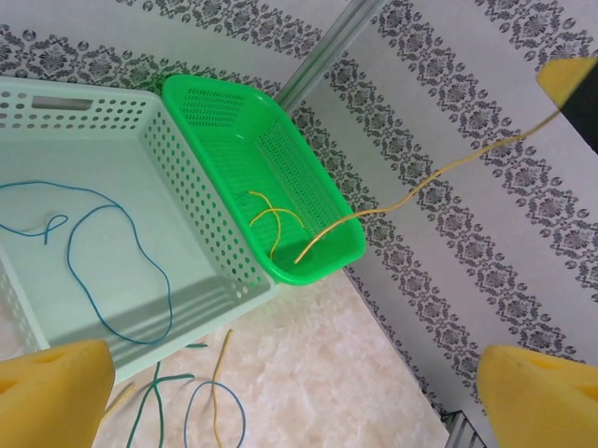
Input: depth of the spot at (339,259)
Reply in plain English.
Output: Looks like 0.561 m.
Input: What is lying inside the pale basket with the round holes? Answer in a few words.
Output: Blue cables
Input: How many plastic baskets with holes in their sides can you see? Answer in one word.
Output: Two
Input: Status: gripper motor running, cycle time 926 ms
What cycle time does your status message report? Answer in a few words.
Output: 926 ms
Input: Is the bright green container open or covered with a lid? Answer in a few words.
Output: Open, no lid
